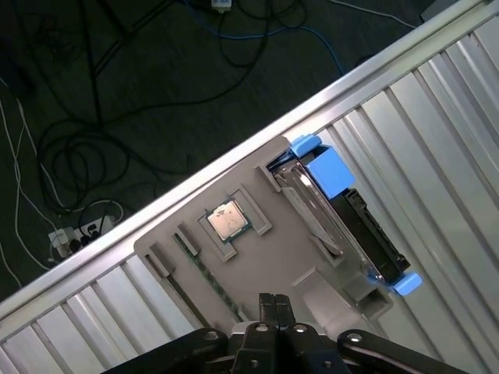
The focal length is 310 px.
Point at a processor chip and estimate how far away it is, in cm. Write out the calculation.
Pixel: (228, 220)
Edge pixels: (219, 207), (237, 233)
Apparent span = sqrt((237 - 219)^2 + (233 - 207)^2) = 32 px
Real span ≈ 3.5 cm
Depth = focal length * real span / apparent span = 310 * 3.5 / 32 = 33.9 cm
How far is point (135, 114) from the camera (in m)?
1.136
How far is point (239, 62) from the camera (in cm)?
114.2
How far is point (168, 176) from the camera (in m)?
1.138
